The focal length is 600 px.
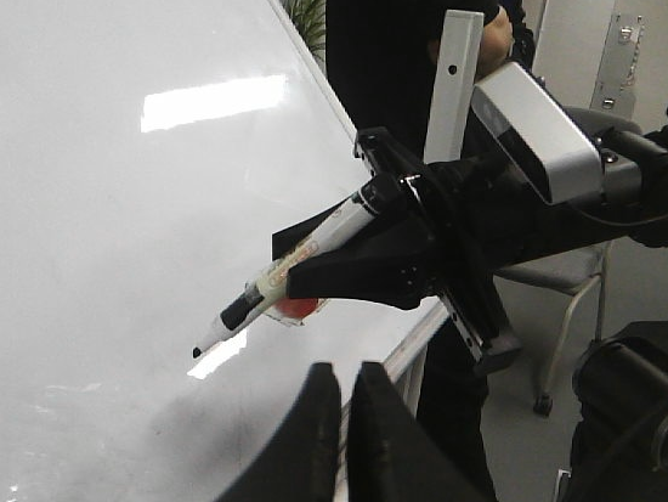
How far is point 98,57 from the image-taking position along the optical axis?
1.416ft

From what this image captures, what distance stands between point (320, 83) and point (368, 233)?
0.416 m

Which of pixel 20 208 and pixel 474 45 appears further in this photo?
pixel 474 45

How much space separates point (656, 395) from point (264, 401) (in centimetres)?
27.0

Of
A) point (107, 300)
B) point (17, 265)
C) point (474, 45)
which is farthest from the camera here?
point (474, 45)

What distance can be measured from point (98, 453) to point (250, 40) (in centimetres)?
43.2

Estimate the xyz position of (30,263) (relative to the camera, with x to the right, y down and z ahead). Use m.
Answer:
(-0.160, 0.006, 0.325)

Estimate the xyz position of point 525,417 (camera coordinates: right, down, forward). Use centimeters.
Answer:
(61.6, 53.4, 193.7)

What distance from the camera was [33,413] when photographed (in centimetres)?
29.2

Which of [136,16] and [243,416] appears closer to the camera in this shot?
[243,416]

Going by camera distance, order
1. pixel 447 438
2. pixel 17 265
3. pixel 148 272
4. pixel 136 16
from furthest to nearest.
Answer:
pixel 447 438 → pixel 136 16 → pixel 148 272 → pixel 17 265

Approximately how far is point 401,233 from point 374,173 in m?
0.068

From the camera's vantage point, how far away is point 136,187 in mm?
404

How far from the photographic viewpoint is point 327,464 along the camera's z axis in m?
0.079

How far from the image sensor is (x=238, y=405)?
1.274 ft

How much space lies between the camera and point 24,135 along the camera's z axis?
35.7cm

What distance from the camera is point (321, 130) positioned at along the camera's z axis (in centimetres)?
63.1

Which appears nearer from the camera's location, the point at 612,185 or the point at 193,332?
the point at 612,185

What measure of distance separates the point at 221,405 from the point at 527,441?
1667 mm

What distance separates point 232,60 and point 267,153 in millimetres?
102

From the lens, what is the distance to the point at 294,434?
0.279 feet

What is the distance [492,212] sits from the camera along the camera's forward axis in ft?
0.997

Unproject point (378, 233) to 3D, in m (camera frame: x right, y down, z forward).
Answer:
(0.023, -0.009, 0.303)
